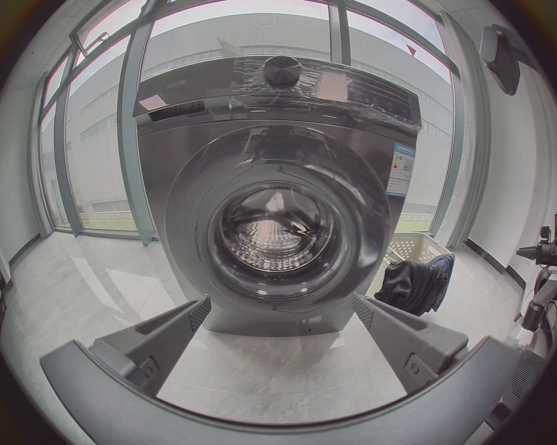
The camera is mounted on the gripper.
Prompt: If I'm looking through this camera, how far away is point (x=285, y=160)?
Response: I'd estimate 22.3 centimetres.

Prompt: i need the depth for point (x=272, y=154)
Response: Roughly 21.9 centimetres.

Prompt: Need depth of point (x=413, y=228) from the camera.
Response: That's 127.3 centimetres.

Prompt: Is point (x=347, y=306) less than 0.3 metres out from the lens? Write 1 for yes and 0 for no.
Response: 0

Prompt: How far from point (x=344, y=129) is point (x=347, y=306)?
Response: Roughly 50.5 centimetres.

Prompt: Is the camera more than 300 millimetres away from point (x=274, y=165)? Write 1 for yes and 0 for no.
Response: 0

